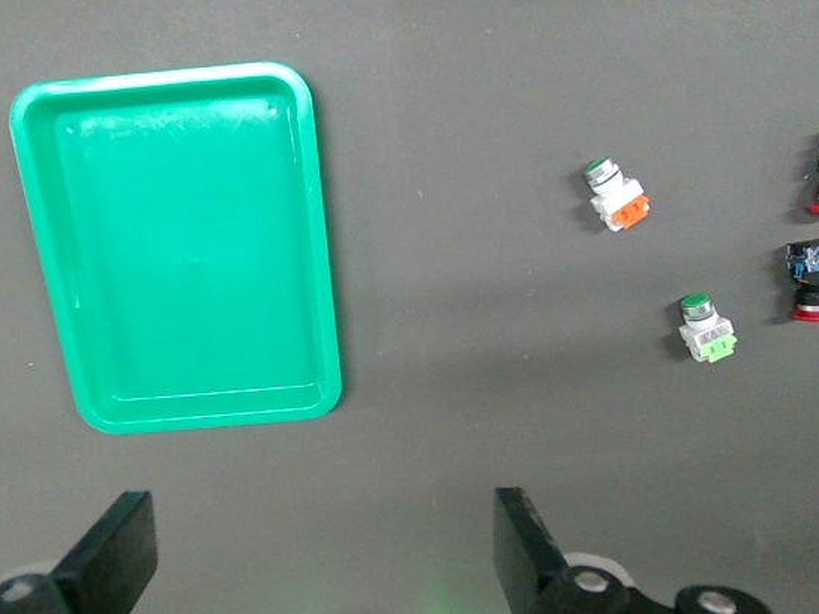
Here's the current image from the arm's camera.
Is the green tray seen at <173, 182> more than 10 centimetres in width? yep
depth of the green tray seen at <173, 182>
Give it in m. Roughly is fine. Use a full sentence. From where the picture was taken, the green tray seen at <173, 182> is about 0.54 metres away.
